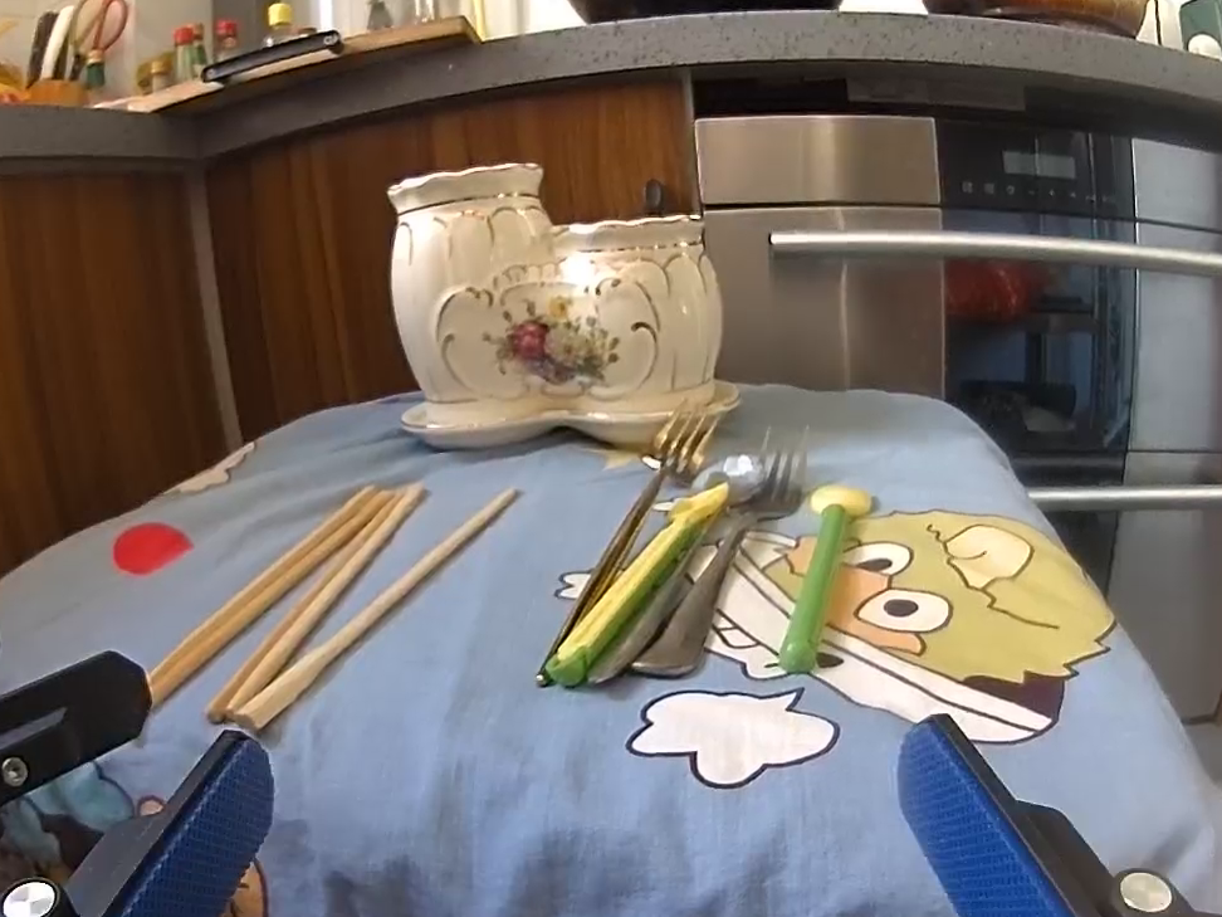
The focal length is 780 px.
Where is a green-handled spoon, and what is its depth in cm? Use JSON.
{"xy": [840, 506], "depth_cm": 28.4}
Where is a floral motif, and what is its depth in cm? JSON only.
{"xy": [561, 346], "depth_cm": 38.2}
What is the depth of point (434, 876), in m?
0.144
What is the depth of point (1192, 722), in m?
0.664
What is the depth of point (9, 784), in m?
0.102
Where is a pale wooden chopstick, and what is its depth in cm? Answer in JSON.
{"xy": [288, 687], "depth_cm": 19.0}
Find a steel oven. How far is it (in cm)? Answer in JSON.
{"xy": [1085, 289], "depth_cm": 54.8}
